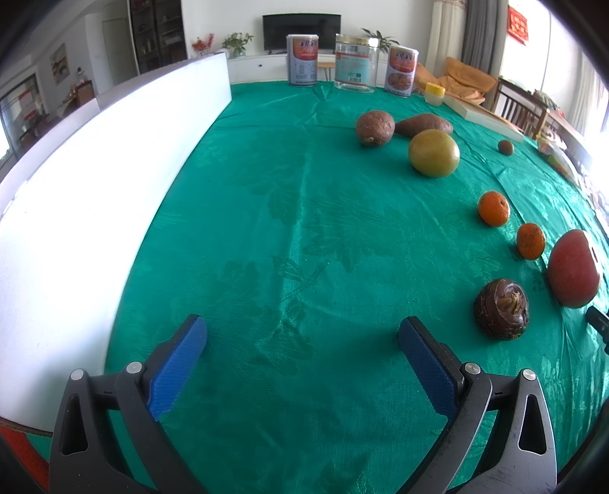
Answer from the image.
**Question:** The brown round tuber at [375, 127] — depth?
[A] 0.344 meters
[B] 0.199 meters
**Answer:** B

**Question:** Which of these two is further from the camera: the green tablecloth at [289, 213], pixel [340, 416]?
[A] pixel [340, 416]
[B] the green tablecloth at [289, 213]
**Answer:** B

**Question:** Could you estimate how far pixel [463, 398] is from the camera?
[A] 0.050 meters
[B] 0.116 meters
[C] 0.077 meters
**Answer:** A

